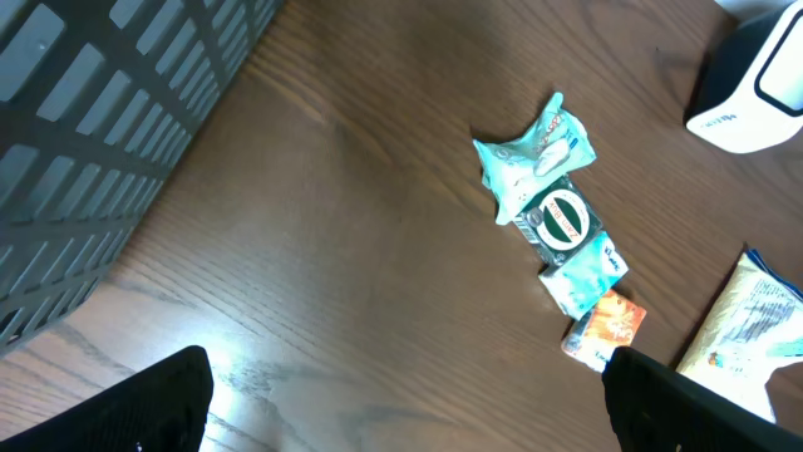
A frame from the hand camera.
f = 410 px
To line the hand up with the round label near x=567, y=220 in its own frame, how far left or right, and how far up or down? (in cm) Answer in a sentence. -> Move the gripper 15.1 cm to the right and 8.8 cm down.
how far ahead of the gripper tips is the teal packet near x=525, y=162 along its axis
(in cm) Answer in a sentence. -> To be level with the teal packet near x=525, y=162, the gripper must still advance 27.4 cm.
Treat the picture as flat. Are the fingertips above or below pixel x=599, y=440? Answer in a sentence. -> In the picture, the fingertips are above pixel x=599, y=440.
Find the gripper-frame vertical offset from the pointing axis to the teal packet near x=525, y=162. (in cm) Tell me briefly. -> It's 3.4 cm down in the gripper's frame.
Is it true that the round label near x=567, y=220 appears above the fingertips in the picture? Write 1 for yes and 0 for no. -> 1.
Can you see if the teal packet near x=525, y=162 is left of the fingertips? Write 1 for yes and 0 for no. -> 0
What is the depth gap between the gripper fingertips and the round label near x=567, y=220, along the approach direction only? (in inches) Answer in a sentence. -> The forward distance from the fingertips along the approach axis to the round label near x=567, y=220 is 10.7 in.
